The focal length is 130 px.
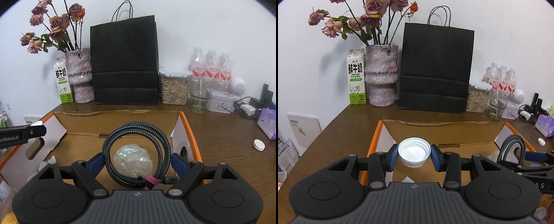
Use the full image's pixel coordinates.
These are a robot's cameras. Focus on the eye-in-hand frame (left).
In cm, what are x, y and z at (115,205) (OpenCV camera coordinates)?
(-1.0, 3.5, 4.7)

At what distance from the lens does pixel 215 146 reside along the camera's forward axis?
26.6 centimetres

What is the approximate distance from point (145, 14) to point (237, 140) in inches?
22.61

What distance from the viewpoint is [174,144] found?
0.265m

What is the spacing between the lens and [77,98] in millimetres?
541

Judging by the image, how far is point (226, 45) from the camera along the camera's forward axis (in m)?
0.379

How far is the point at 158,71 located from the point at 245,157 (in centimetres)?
38.8

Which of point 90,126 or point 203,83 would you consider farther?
point 203,83

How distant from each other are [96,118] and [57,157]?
139mm

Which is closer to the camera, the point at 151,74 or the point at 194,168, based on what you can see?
the point at 194,168

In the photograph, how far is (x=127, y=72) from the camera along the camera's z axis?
439mm

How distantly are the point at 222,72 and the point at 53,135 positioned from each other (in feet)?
2.078

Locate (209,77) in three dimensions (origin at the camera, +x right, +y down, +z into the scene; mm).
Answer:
(283, -188, 431)

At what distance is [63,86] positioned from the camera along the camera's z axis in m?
0.537

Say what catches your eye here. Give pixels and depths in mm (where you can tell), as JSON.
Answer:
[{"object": "coiled braided cable", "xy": [138, 152]}, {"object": "open cardboard box", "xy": [118, 122], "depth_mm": 297}]

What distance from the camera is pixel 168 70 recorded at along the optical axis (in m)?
0.446

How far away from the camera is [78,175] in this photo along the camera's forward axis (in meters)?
0.070

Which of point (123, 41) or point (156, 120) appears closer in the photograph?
point (156, 120)
